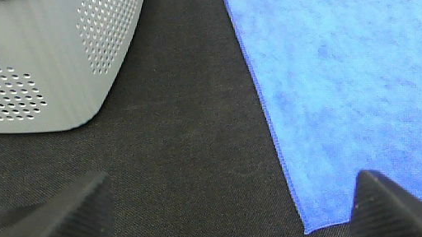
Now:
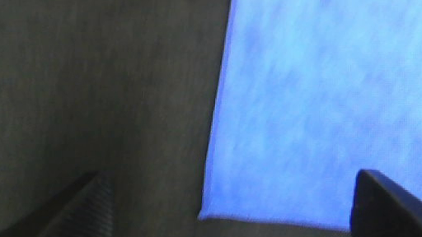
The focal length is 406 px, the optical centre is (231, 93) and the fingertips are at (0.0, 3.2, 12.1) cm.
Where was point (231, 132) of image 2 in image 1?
[299, 166]
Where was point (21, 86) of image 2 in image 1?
[147, 196]
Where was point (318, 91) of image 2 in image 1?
[352, 111]
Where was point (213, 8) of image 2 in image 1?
[246, 96]
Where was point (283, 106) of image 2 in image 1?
[330, 132]
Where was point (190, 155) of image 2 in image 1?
[277, 194]
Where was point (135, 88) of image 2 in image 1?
[217, 166]
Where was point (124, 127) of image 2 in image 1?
[221, 194]
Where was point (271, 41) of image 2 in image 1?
[296, 95]
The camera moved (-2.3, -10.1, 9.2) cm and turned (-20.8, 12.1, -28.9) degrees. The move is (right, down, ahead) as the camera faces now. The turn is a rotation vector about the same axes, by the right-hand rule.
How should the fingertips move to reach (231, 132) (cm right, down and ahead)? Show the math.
In image 1: (299, 166)
Lens distortion: small
With the camera's turn undone = (299, 166) rotated by (20.8, -12.1, 28.9) degrees = (209, 25)
Shift in y = 25 - 132 = -107 px
Pixels from centre = 25 - 93 = -68 px
Depth = (focal length * move down - pixels from centre * move ahead) / shift = (406 * (-10.1) - (-68) * 9.2) / (-107) = (-4100.6 - (-625.6)) / (-107) = -3475 / (-107) = 32.5 cm
Right of the camera = (x - centre x) * depth / focal length = (231 - 231) * 32.5 / 406 = 0.0 cm
Down from the camera = (y - centre y) * depth / focal length = (132 - 93) * 32.5 / 406 = 3.1 cm
From the fingertips = (right, down, depth) - fingertips = (0.0, 3.1, 32.5) - (0.0, 3.2, 12.1) = (0.0, -0.1, 20.4) cm
Between the fingers? no
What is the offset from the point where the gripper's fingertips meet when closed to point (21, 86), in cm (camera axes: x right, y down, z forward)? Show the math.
In image 1: (147, 196)
Lens distortion: small
With the camera's turn undone = (147, 196) rotated by (20.8, -12.1, 28.9) degrees = (50, -26)
Shift in y = -26 - 86 = -112 px
Pixels from centre = -26 - 93 = -119 px
Depth = (focal length * move down - pixels from centre * move ahead) / shift = (406 * (-10.1) - (-119) * 9.2) / (-112) = (-4100.6 - (-1094.8)) / (-112) = -3005.8 / (-112) = 26.8 cm
Right of the camera = (x - centre x) * depth / focal length = (21 - 231) * 26.8 / 406 = -13.9 cm
Down from the camera = (y - centre y) * depth / focal length = (86 - 93) * 26.8 / 406 = -0.5 cm
From the fingertips = (right, down, depth) - fingertips = (-13.9, -0.5, 26.8) - (0.0, 3.2, 12.1) = (-13.9, -3.7, 14.7) cm
Between the fingers? no
